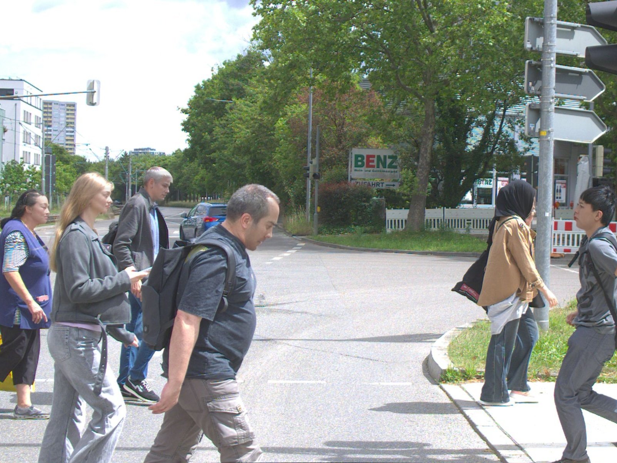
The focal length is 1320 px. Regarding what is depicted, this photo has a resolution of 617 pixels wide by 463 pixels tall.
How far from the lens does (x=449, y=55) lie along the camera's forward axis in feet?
145

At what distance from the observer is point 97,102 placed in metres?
53.0

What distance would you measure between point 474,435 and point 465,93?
4244 centimetres

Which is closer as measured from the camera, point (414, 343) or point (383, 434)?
point (383, 434)

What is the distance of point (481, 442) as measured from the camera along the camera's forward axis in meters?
8.54

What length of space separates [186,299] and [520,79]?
135ft

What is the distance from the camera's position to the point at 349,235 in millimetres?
48703

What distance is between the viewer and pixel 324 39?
43.1 m

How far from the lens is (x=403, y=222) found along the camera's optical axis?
4946cm

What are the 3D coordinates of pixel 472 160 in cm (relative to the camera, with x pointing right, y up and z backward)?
(664, 285, -5366)

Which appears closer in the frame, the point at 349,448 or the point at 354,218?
the point at 349,448

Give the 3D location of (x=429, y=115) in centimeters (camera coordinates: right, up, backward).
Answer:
(492, 473, -5400)

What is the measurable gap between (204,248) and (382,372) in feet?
22.5

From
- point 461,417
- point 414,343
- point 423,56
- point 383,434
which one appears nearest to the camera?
point 383,434

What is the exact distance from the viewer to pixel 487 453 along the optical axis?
8.19m

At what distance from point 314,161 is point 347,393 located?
4841 centimetres

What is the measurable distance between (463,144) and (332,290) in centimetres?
3155

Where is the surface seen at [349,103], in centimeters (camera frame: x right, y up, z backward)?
(156, 489, -5080)

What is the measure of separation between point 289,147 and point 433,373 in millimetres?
48946

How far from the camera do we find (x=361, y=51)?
46.7 metres

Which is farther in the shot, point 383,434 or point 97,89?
point 97,89

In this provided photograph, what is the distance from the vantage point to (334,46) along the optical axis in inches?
1672

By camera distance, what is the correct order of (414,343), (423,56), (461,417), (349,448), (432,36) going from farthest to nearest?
(432,36), (423,56), (414,343), (461,417), (349,448)
